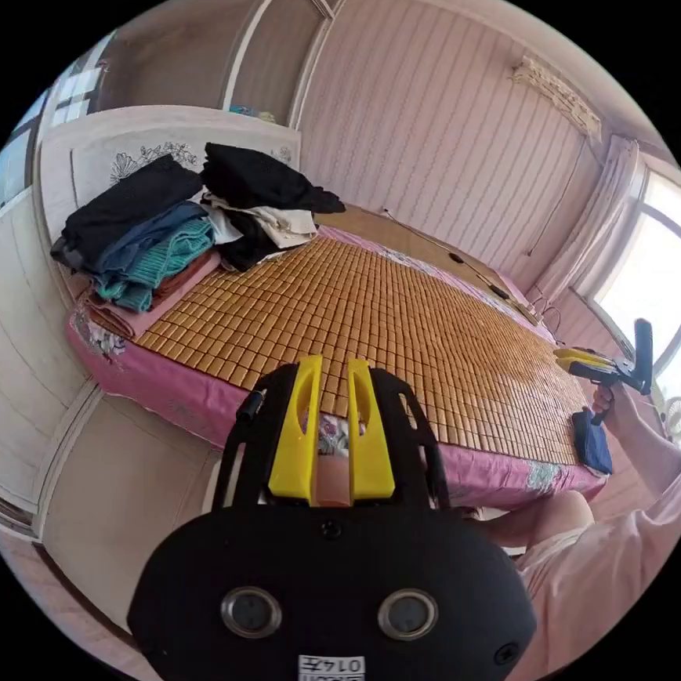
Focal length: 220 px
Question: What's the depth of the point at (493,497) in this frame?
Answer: 38.9 centimeters

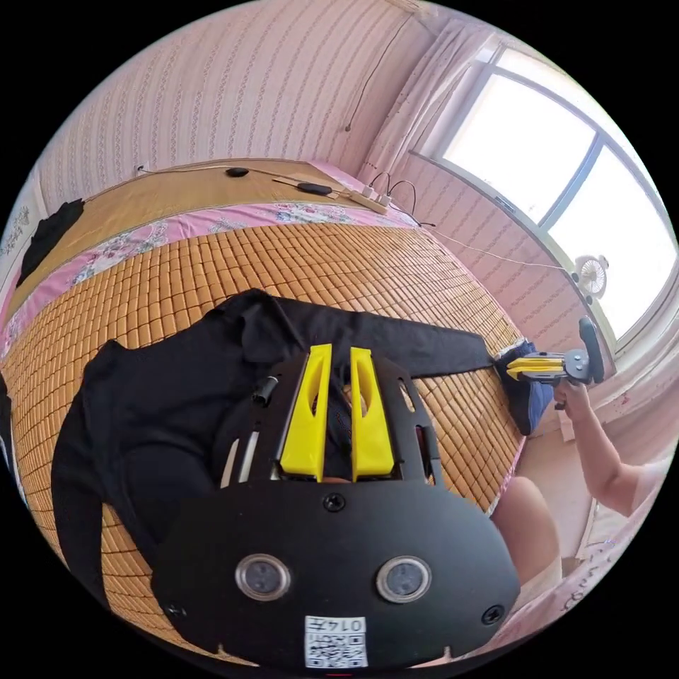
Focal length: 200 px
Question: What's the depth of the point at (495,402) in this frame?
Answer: 40.2 centimeters

